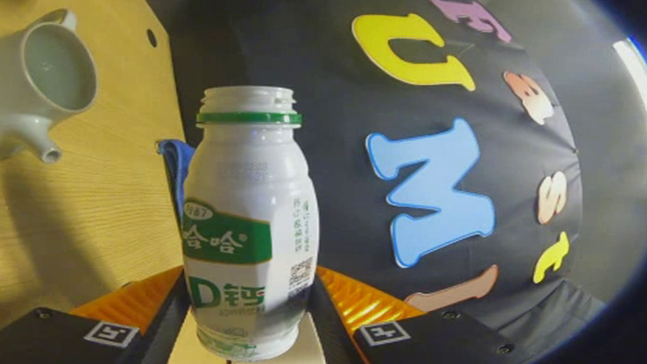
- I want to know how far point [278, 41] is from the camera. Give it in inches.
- 26.9 in
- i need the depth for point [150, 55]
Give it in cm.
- 46.3 cm
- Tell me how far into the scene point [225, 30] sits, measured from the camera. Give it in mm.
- 647 mm
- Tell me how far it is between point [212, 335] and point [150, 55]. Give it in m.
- 0.593 m
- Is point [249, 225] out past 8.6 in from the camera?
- no
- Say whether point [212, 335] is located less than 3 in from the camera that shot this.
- no
